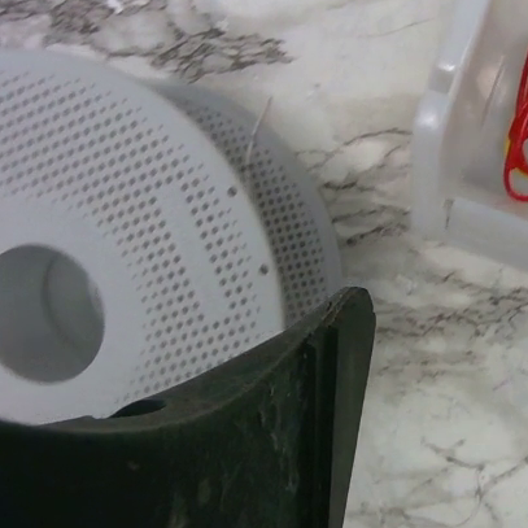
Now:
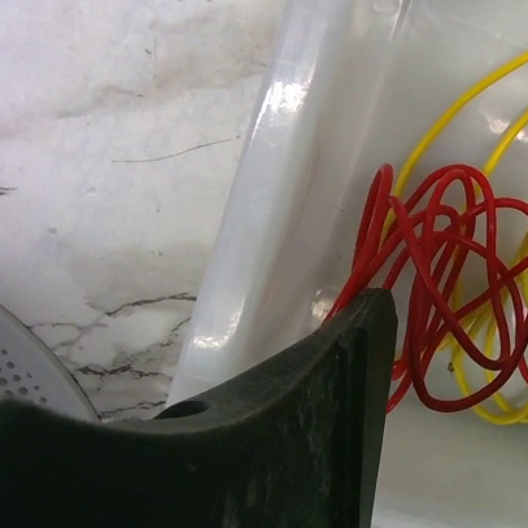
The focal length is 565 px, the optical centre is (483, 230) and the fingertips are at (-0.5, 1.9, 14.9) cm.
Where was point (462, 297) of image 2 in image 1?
out of view
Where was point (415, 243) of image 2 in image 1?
out of view
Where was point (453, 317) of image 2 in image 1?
out of view
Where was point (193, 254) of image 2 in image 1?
[404, 101]
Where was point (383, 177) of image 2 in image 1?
out of view
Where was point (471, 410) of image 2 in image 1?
out of view
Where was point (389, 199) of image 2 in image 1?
out of view
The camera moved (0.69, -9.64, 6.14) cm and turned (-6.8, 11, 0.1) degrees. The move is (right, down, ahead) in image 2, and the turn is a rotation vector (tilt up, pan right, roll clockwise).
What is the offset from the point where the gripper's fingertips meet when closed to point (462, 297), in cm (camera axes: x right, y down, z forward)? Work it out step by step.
Match in image 1: out of view, so can't triangulate
Depth by eye: about 17.8 cm
Right of the camera = (x - centre x) * depth / focal length = (462 - 483) * 17.8 / 565 = -0.7 cm
Down from the camera = (y - centre y) * depth / focal length = (297 - 230) * 17.8 / 565 = 2.1 cm
Offset = (right, down, depth) - fingertips = (-0.7, 2.1, 17.8) - (-0.5, 1.9, 14.9) = (-0.2, 0.2, 2.9) cm
Would the fingertips close on that exact spot? no
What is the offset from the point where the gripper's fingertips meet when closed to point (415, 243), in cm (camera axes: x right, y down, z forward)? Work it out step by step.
Match in image 1: out of view, so can't triangulate
Depth by eye: about 14.9 cm
Right of the camera = (x - centre x) * depth / focal length = (415 - 483) * 14.9 / 565 = -1.8 cm
Down from the camera = (y - centre y) * depth / focal length = (243 - 230) * 14.9 / 565 = 0.3 cm
Offset = (right, down, depth) - fingertips = (-1.8, 0.3, 14.9) - (-0.5, 1.9, 14.9) = (-1.3, -1.6, 0.0) cm
Would the fingertips close on that exact spot? maybe
